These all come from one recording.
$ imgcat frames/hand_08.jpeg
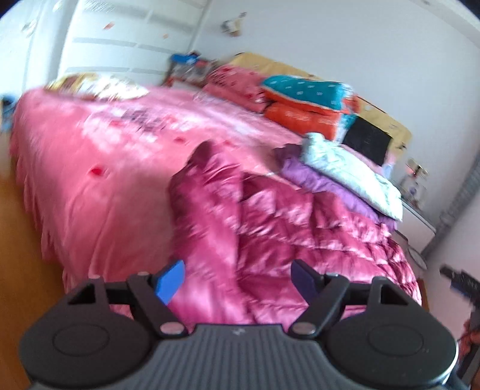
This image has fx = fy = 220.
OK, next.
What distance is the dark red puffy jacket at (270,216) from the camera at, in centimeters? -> 31.1 cm
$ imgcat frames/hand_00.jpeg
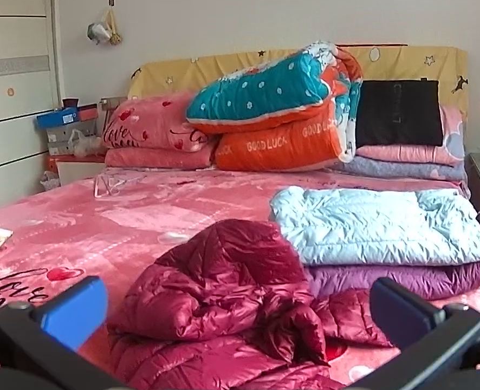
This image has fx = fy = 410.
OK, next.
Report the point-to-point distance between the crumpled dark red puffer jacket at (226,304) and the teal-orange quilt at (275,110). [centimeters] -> 103.5 cm
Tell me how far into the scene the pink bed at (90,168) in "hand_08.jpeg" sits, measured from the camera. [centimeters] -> 33.7 cm
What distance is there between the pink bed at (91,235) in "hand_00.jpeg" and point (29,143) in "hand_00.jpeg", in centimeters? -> 186.2 cm
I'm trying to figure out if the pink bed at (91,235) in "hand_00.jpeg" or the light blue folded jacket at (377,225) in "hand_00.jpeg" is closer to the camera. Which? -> the light blue folded jacket
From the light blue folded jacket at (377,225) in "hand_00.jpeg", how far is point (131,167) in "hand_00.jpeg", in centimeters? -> 142.9 cm
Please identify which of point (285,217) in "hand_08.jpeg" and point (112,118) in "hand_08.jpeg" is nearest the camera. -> point (285,217) in "hand_08.jpeg"
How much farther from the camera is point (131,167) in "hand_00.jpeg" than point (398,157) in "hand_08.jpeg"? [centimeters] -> 47.6 cm
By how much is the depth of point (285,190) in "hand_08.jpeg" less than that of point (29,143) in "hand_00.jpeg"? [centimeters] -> 217.2 cm
